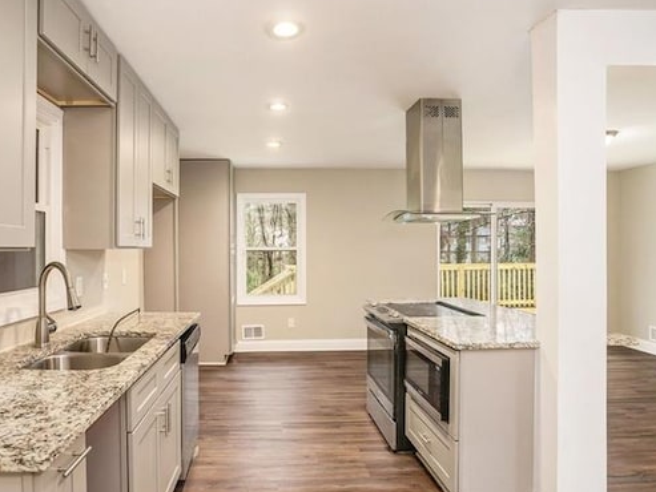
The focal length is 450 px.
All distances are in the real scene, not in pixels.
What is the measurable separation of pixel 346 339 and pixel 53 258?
4.43 metres

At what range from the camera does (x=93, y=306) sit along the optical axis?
2.83m

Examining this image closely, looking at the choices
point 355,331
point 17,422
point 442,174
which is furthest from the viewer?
point 355,331

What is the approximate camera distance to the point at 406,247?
249 inches

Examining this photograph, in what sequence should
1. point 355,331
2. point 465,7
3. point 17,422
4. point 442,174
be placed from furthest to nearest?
point 355,331, point 442,174, point 465,7, point 17,422

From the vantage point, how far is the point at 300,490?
255 cm

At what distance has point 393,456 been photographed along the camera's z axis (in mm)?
3010

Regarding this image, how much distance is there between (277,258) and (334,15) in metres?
4.35

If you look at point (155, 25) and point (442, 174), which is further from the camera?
point (442, 174)

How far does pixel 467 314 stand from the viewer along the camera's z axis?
129 inches

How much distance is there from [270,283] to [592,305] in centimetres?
449

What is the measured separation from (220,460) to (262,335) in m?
3.23

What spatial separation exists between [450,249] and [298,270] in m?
2.19

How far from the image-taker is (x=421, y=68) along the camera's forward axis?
9.11 feet

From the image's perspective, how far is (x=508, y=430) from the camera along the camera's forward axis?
2.31 m

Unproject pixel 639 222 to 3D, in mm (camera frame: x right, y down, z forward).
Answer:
(4066, -302, 6221)

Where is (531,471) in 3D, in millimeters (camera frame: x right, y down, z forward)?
(1013, 1132, 2317)

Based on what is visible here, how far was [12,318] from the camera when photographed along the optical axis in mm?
1891

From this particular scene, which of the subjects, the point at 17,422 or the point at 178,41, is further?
the point at 178,41

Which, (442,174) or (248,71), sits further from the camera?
(442,174)

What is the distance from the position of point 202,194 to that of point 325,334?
2523 mm

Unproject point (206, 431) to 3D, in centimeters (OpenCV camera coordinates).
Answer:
(-93, 142, 332)

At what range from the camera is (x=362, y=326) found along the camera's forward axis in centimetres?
623
